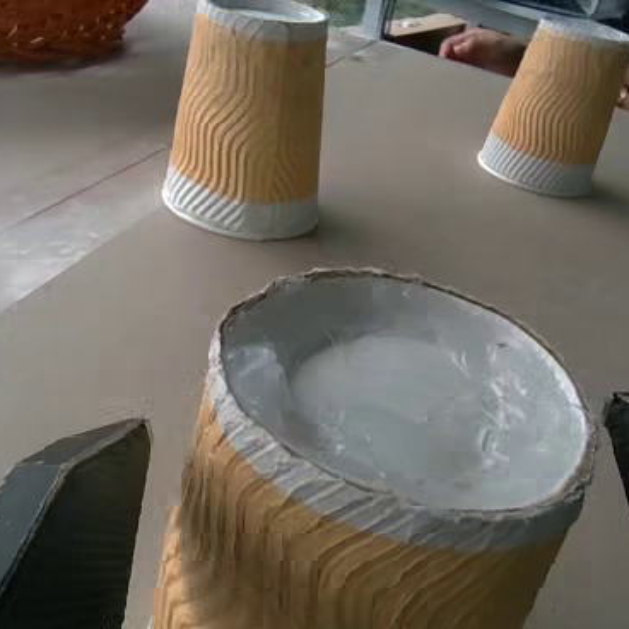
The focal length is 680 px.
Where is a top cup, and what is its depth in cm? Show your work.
Pixel: (551, 123)
Endpoints: (510, 90), (609, 121)
Span in pixels = √((609 − 510)² + (121 − 90)²) = 104 px
Real span ≈ 5.7 cm
Depth = focal length × real span ÷ span in pixels = 680 × 5.7 ÷ 104 = 37.3 cm
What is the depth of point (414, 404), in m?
0.093
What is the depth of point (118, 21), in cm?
41.1
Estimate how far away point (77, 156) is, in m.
0.313
